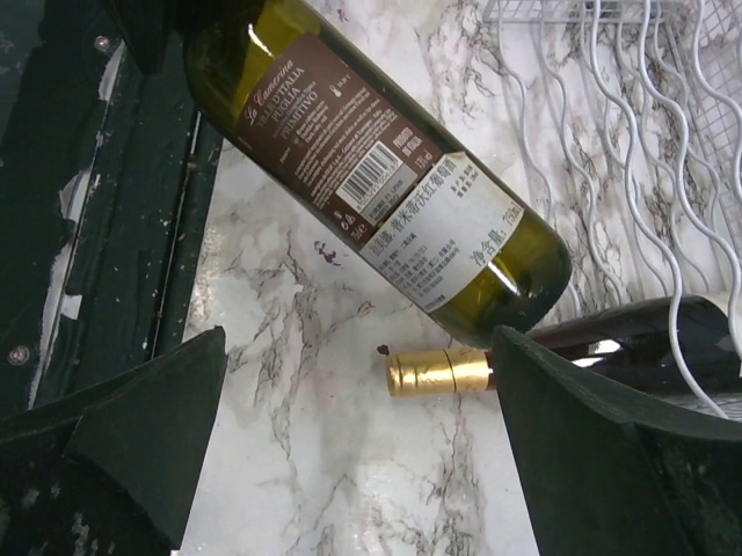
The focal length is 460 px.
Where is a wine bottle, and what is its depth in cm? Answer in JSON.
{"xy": [303, 103], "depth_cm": 18.9}
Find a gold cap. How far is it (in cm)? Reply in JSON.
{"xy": [444, 371], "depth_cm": 28.7}
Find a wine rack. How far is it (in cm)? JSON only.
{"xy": [657, 63], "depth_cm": 43.8}
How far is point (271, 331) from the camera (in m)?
0.320
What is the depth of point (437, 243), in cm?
19.6
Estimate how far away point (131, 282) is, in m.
0.315
